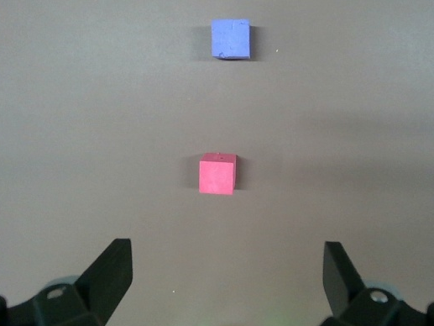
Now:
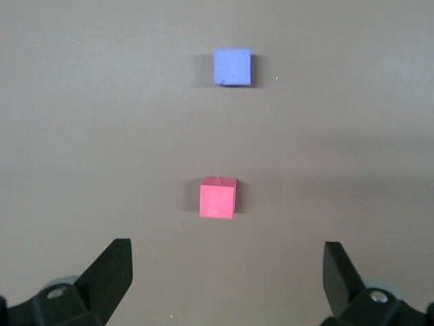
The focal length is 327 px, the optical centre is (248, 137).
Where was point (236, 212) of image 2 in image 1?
[236, 188]
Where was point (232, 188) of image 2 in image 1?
[231, 164]
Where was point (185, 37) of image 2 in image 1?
[181, 8]
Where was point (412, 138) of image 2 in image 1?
[416, 111]
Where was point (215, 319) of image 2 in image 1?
[216, 294]
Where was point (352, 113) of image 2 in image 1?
[355, 87]
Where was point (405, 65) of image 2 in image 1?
[410, 35]
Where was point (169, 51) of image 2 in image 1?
[164, 23]
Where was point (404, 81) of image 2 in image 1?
[409, 53]
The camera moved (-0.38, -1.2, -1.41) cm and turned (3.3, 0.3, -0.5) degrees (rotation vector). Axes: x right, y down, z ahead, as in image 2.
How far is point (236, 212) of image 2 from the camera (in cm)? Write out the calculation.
Match in image 1: (236, 188)
Lens distortion: small
Corrected for the turn = (236, 188) rotated by (-3.3, -0.3, 0.5) degrees = (234, 207)
Shift in y = 207 - 212 = -5 px, too small to triangulate
Estimated depth ≈ 64.1 cm
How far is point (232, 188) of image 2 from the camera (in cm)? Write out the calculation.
Match in image 1: (231, 164)
Lens distortion: small
Corrected for the turn = (231, 164) rotated by (-3.3, -0.3, 0.5) degrees = (229, 183)
Shift in y = 183 - 188 = -5 px, too small to triangulate
Estimated depth ≈ 57.8 cm
